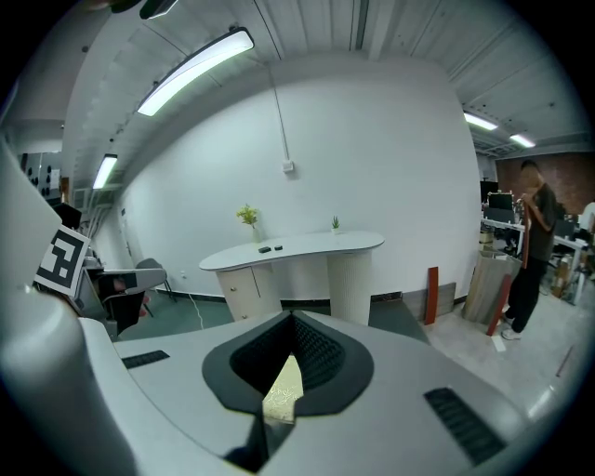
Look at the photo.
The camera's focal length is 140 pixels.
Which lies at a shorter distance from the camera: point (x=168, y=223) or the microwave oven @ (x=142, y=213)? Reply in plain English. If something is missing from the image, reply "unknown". unknown
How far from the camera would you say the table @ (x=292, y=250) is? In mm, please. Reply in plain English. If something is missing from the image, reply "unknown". The table @ (x=292, y=250) has a depth from the camera of 801 mm.
